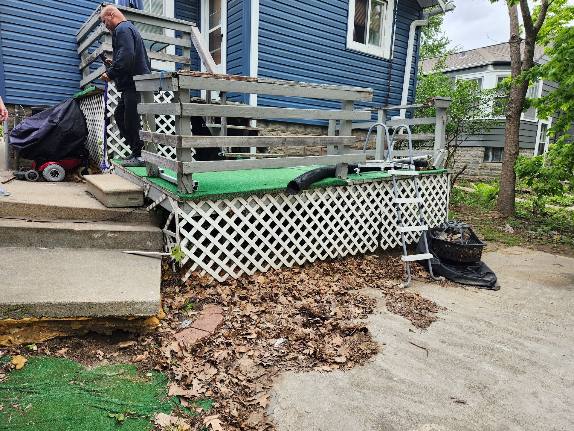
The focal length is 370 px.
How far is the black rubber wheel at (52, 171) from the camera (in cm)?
553.1
